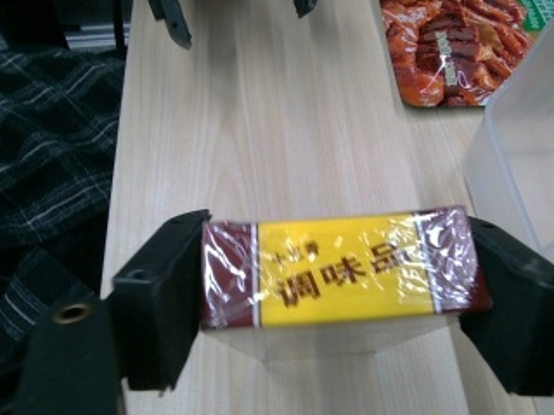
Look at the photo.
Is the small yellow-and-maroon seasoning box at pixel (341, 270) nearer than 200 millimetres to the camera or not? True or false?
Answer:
True
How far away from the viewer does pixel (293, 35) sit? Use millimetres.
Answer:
276 millimetres
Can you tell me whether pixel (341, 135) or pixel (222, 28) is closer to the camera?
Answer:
Pixel (341, 135)
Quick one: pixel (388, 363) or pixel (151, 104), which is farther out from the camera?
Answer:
Pixel (151, 104)
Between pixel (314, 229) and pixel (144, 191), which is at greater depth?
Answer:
Pixel (144, 191)
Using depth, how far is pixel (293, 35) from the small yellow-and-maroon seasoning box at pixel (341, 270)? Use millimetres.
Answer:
248 millimetres
